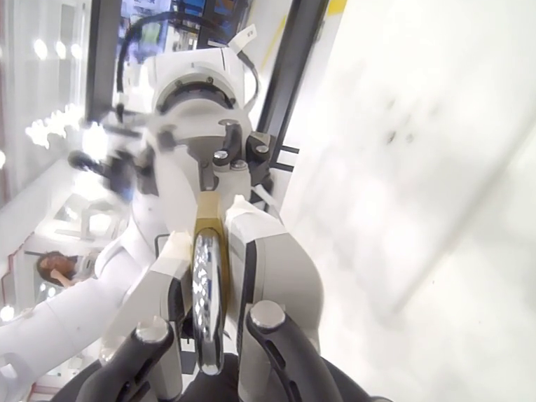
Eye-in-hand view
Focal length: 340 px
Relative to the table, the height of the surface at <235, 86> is 5.7in.
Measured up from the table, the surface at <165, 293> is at 7.3in.
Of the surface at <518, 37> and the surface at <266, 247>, the surface at <518, 37> is lower.
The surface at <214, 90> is 6.3in above the table.
